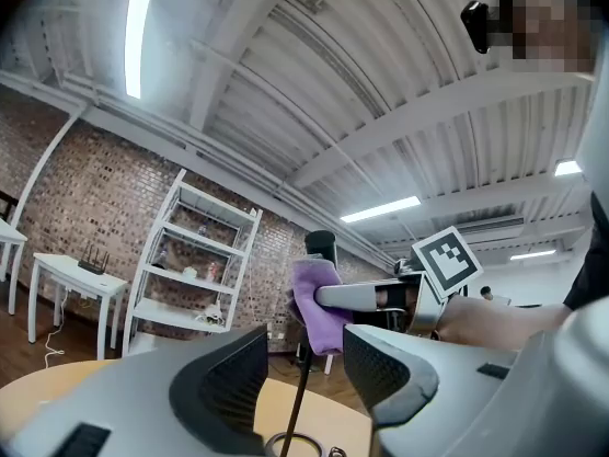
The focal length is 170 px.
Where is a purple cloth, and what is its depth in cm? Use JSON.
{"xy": [324, 322], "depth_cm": 17.5}
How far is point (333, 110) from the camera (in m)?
1.51
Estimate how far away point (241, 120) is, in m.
1.74
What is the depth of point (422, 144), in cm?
157.3
